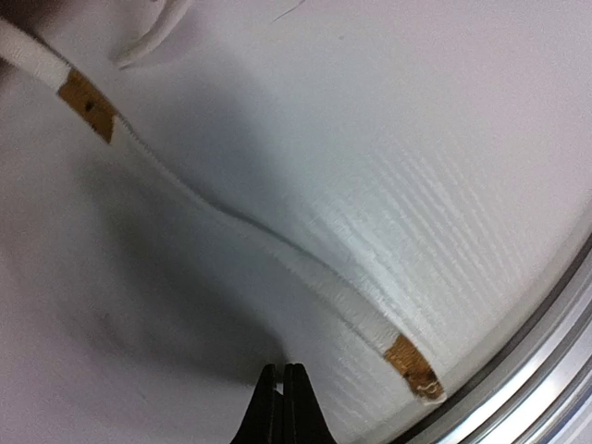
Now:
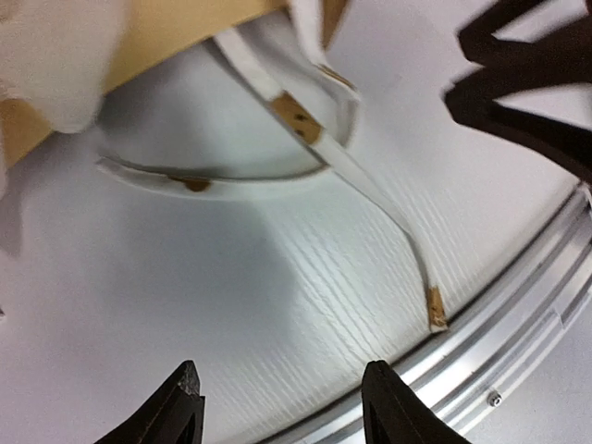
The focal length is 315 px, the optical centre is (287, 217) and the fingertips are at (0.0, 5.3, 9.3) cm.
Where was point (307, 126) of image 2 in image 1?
[95, 116]
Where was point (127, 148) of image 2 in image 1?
out of view
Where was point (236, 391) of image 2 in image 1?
out of view
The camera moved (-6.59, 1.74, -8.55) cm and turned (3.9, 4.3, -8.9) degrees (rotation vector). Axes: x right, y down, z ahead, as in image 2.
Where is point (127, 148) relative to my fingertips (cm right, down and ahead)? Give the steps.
In image 1: out of view, so can't triangulate
Depth ≈ 16.0 cm
Right of the camera ≈ -9.0 cm
Down from the camera ≈ -3.9 cm
Offset = (right, down, depth) − fingertips = (-9.0, -3.9, 16.0) − (0.0, 5.3, 9.3) = (-9.0, -9.2, 6.7) cm
Would the fingertips close on that exact spot? no
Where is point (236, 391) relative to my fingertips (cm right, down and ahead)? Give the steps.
In image 1: out of view, so can't triangulate
Depth ≈ 16.6 cm
Right of the camera ≈ -3.0 cm
Down from the camera ≈ 10.4 cm
Offset = (right, down, depth) − fingertips = (-3.0, 10.4, 16.6) − (0.0, 5.3, 9.3) = (-3.0, 5.1, 7.3) cm
Would the fingertips close on that exact spot? no
